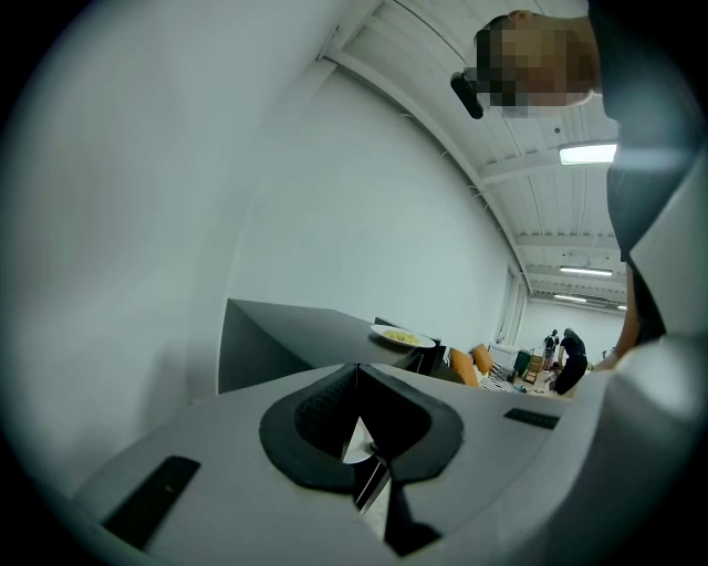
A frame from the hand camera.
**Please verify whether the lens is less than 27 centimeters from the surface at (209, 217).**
nope

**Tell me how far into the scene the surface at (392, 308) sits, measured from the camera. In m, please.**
1.122 meters

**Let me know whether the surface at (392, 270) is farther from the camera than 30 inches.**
yep

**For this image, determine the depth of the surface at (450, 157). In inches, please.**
55.6 inches

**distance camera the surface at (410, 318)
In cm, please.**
122.3 centimeters

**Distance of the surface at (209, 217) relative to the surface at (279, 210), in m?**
0.320 meters

